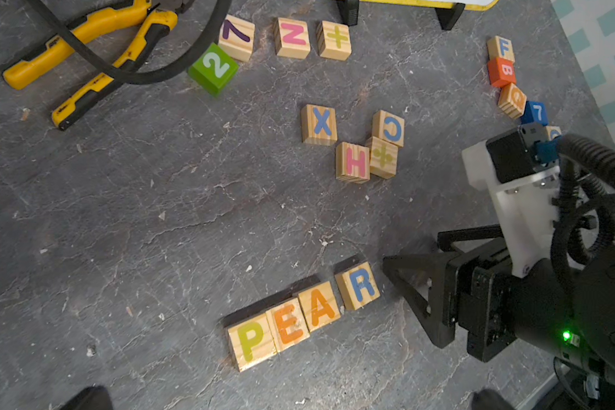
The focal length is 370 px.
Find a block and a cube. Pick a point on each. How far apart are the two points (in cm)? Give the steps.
Block: at (317, 117), depth ≈ 33.2 cm
Cube: at (214, 68), depth ≈ 30.0 cm
Gap across the image ≈ 9.1 cm
Depth gap = 33.2 − 30.0 = 3.2 cm
Total distance = √(gap across the image² + depth gap²) = √(9.1² + 3.2²) = 9.6 cm
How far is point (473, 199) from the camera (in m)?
0.40
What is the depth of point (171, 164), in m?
0.28
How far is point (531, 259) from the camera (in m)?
0.25
